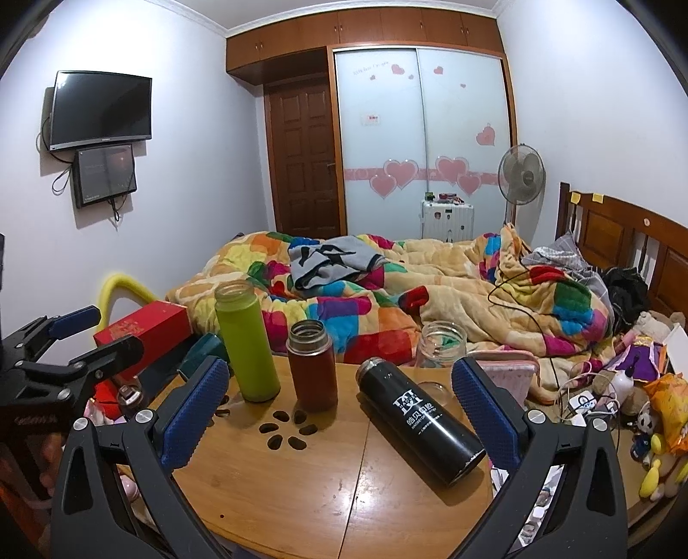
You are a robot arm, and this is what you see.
Find the depth of the surface at 183,147.
=> 5.0 feet.
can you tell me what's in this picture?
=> it's a bedroom seen past some gripper jaws, with bottles and a jar on a wooden table in front of a bed covered in colourful blankets.
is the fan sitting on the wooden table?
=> no, the fan is standing at the back of the room near the wardrobe.
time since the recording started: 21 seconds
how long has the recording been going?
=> it's been going for 21 seconds.
what's the gap in depth from the black cup at pixel 419,424 to the surface at 407,158
=> 5.6 feet.
From where this photo was taken, how far away is the surface at 349,302?
=> 2.3 feet.
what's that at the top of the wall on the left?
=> a flat screen tv
